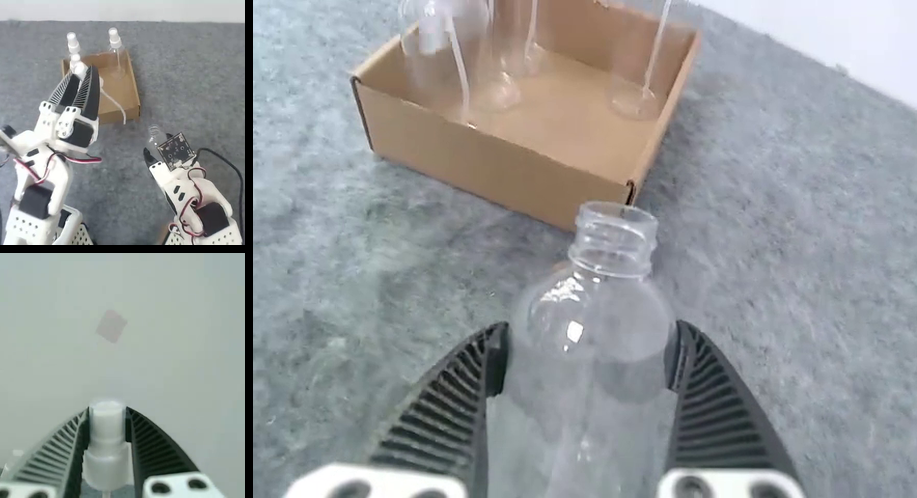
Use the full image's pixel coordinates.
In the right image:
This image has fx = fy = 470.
what depth is the spot at pixel (694,118) at
a) 0.643 m b) 0.326 m c) 1.270 m
b
i need the depth for the spot at pixel (426,418)
a) 0.091 m b) 0.196 m
a
Of the spot at pixel (495,89) and the spot at pixel (417,455), is the latter farther from the camera?
a) Yes b) No
b
